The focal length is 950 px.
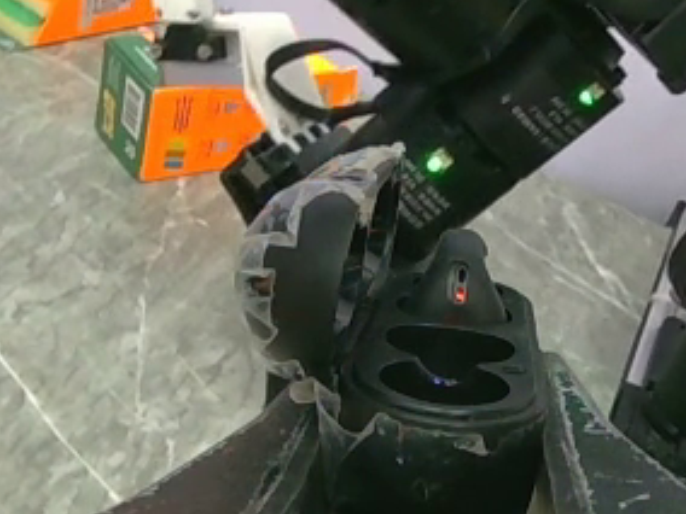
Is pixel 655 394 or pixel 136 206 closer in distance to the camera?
pixel 655 394

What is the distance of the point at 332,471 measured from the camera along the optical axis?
10.6 cm

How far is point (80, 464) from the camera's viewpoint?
1.463 ft

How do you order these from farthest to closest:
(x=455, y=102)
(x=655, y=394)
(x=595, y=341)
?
(x=595, y=341)
(x=655, y=394)
(x=455, y=102)

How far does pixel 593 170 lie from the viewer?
2.651 feet

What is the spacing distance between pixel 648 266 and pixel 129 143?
379mm

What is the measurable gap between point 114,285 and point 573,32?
1.046 ft

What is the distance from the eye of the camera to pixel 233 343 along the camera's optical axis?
0.531m

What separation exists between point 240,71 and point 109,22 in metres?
0.442

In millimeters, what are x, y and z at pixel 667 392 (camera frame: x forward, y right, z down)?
(521, 185, 78)

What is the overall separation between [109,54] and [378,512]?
1.876 feet

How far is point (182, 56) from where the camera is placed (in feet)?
1.223

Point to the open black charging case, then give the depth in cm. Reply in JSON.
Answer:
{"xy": [445, 358], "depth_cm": 12.5}

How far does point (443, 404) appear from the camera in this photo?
105mm

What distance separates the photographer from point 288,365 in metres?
0.107

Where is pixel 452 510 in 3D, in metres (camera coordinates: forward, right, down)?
(0.101, 0.012, 0.027)

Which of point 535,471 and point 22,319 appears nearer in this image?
point 535,471

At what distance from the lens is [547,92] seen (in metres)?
0.329
